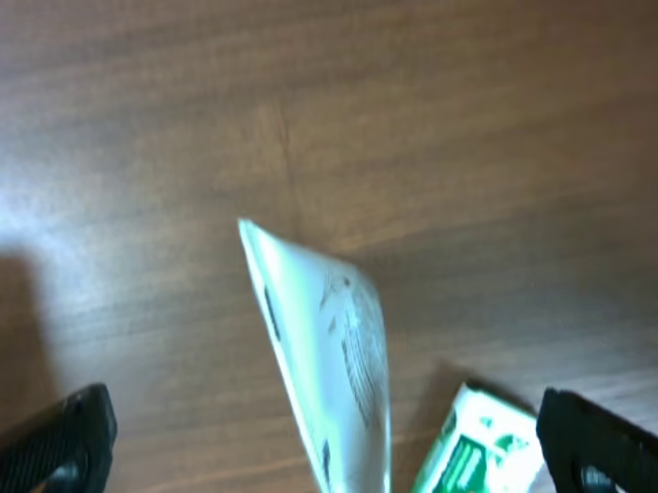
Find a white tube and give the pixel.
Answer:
[329,358]

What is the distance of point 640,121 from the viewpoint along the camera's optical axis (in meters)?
0.271

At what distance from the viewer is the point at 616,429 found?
0.071m

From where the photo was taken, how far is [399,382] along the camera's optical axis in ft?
0.904

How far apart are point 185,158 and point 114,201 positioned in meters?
0.052

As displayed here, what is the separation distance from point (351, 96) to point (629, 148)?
6.96 inches

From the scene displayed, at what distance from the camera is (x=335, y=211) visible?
0.906 ft

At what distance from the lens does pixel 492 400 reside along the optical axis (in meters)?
0.248

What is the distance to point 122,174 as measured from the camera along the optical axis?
0.279 metres

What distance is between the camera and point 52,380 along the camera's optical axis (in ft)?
0.920

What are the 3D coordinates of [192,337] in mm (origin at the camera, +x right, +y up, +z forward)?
(-85, -57, 278)

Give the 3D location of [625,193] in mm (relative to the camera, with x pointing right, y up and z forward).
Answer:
(185, 33, 272)

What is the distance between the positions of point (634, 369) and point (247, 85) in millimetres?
299

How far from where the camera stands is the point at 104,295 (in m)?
0.280

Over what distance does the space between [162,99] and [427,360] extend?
232 millimetres
